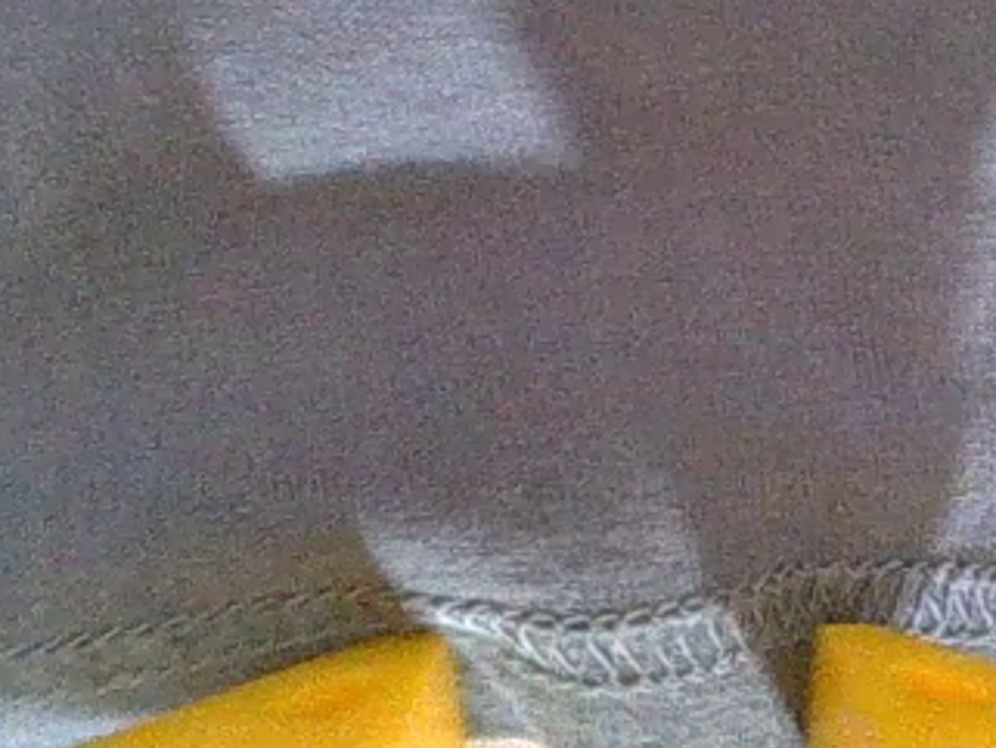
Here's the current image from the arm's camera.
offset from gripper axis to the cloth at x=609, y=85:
left by 2 mm, up by 46 mm
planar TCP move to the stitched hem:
right by 5 mm, up by 7 mm
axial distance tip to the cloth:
7 mm
